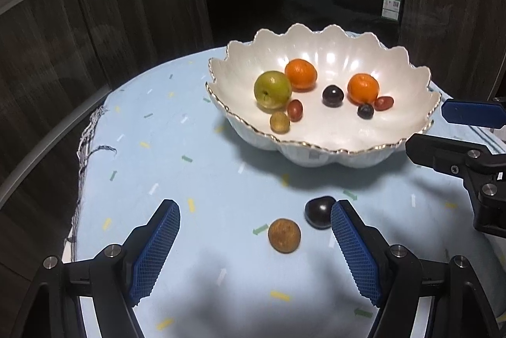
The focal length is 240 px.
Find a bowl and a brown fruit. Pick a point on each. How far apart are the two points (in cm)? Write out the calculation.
Bowl: pixel (375, 147), depth ≈ 16.2 cm
Brown fruit: pixel (284, 235), depth ≈ 17.1 cm
Difference across the image ≈ 9.5 cm
Depth difference = 17.1 − 16.2 = 0.9 cm
Straight-line distance = √(difference across the image² + depth difference²) = √(9.5² + 0.9²) = 9.5 cm
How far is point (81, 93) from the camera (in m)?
0.467
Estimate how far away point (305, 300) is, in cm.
14.7
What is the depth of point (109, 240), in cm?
18.6
